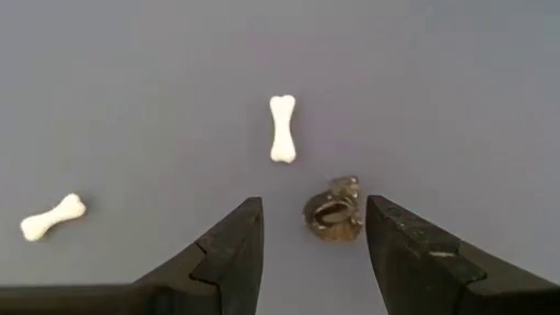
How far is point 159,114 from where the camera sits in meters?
0.14

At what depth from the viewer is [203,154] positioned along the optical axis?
0.451 ft

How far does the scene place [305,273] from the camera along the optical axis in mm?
133

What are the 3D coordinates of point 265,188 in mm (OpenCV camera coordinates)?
(-6, 12, 136)

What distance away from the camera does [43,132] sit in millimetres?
142

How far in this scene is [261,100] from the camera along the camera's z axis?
0.451 ft

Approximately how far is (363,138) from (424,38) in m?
0.04

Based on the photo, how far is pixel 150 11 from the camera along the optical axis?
0.14 metres

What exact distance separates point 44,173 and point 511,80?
7.30 inches

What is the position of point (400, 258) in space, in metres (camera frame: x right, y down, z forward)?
(0.028, 0.023, 0.081)

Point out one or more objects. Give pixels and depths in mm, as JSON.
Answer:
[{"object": "white bone", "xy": [281, 127], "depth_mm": 132}, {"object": "grey trinket", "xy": [333, 209], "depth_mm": 123}]

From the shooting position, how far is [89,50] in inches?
5.62

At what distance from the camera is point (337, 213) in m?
0.12

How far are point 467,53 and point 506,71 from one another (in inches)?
0.64

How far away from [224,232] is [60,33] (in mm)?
121
